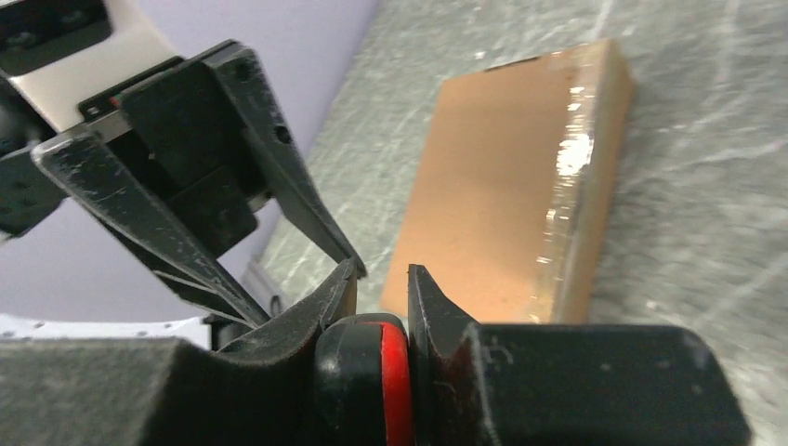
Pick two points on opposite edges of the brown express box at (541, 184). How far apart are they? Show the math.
True size ≈ 18.6 cm
Endpoints: (422, 158), (609, 199)
Size in pixels = √((609 − 422)² + (199 − 158)²) = 191 px
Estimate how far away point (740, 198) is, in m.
0.281
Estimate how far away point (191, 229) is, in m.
0.210
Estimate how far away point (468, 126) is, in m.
0.401
